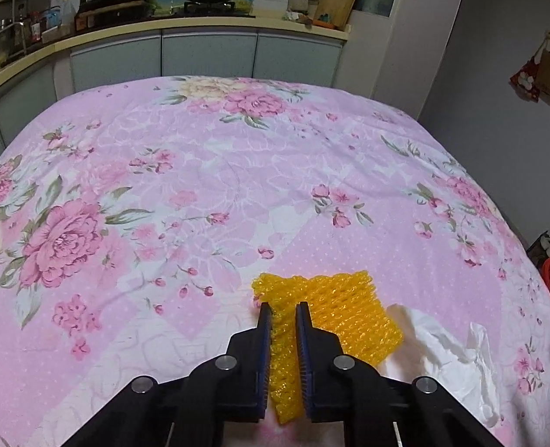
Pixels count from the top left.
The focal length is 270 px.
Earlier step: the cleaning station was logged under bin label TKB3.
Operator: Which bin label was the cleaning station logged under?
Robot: It was logged under bin label TKB3.
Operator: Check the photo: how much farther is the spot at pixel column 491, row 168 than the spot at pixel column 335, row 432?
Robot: 1477 millimeters
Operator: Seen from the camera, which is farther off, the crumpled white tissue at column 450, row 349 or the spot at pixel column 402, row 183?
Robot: The spot at pixel column 402, row 183
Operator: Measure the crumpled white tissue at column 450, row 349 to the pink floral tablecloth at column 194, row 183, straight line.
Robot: 203 millimeters
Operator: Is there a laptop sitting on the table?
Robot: No, there's no laptop on the table.
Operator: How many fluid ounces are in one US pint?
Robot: One US pint is 16 US fluid ounces.
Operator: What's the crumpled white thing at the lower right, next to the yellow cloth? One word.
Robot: Tissue
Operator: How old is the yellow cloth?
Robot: I can't tell its age from a photo.
